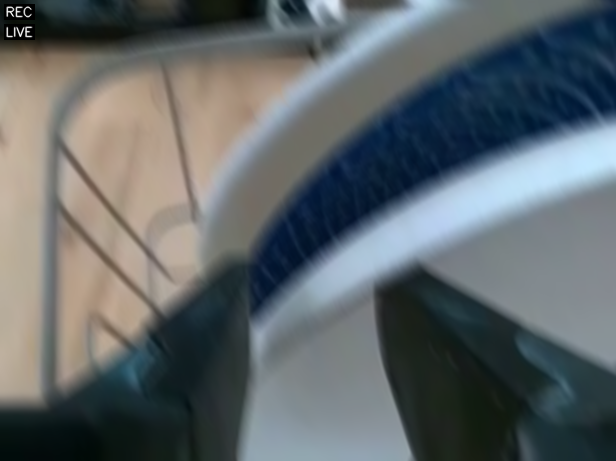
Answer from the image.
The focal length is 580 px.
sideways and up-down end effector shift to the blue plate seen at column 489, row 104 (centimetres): right: 4.0; up: 2.9
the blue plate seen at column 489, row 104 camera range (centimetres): 12.6
